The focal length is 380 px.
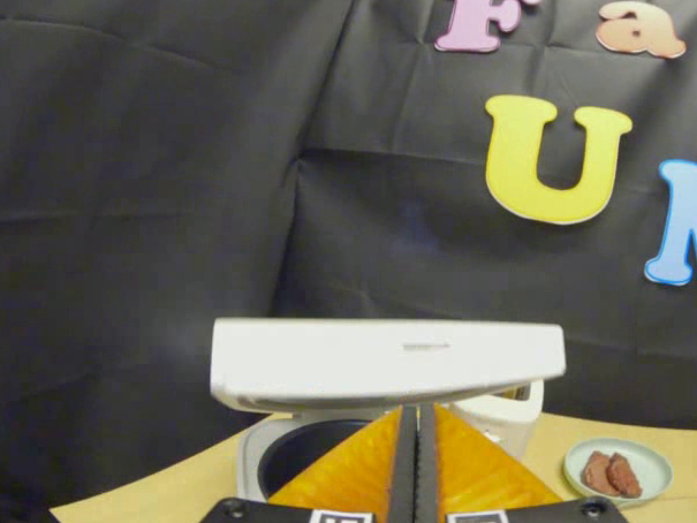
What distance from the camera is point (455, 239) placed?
84.1 centimetres

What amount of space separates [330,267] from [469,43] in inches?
32.86

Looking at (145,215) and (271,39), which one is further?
(271,39)

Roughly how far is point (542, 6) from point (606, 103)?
42.8cm

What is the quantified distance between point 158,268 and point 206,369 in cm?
34.5

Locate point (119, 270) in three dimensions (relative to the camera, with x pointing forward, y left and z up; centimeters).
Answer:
(70.8, 51.7, -2.6)

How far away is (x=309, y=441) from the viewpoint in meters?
0.39

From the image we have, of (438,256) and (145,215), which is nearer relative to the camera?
(145,215)

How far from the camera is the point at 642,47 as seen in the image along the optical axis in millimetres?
570

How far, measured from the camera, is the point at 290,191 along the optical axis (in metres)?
1.08

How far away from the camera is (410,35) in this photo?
3.024ft

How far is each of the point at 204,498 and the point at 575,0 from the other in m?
1.53

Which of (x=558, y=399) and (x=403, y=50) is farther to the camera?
(x=403, y=50)

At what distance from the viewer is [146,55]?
61.0 centimetres

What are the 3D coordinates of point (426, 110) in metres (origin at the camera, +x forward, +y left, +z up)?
(0.887, -0.195, 0.459)

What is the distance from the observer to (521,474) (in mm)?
79

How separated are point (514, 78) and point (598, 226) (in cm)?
48.3

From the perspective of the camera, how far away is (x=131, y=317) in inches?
29.36

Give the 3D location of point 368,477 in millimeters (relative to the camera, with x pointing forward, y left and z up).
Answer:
(88, -2, -70)

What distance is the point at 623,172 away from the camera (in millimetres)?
637

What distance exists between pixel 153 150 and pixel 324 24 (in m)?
0.75
